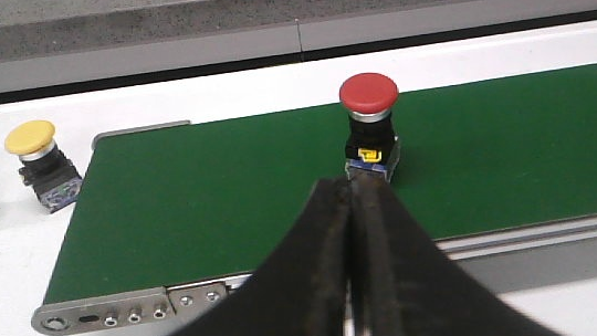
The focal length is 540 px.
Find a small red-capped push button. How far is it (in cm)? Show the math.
Pixel: (366, 92)
Endpoints: (339, 93), (397, 93)
Span in the image = 397 - 339 = 58 px
True span ≈ 3.6 cm
Distance = focal length × true span / span in the image = 540 × 3.6 / 58 = 33.5 cm
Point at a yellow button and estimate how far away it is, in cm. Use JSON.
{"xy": [30, 136], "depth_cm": 44.0}
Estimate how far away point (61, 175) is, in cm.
46.3
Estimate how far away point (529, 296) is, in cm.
38.0
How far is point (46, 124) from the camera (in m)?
0.452
